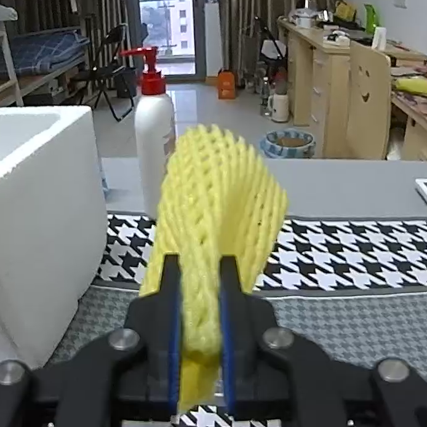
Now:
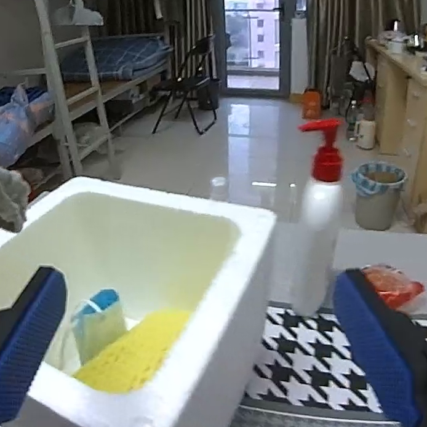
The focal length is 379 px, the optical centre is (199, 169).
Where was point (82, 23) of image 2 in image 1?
out of view
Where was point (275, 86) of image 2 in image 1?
[192, 71]
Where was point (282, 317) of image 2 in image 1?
[137, 222]
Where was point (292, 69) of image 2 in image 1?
[207, 53]
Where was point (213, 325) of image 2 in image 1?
[17, 157]
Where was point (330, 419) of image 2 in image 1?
hidden
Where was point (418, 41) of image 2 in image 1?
[328, 16]
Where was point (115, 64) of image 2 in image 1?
[33, 59]
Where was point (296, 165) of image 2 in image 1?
hidden
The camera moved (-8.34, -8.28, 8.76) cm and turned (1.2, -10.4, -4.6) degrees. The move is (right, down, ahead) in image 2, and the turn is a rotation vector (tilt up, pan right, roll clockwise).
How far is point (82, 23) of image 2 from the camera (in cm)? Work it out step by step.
In image 1: out of view, so can't triangulate
Estimated depth ~ 191.7 cm
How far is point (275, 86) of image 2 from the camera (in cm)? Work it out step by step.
In image 1: (192, 71)
Lens distortion: small
With the camera's turn undone = (192, 71) rotated by (-1.2, 10.4, 4.6) degrees = (269, 81)
Parallax in x = 269 - 275 = -6 px, too small to triangulate
Estimated depth ~ 390.9 cm
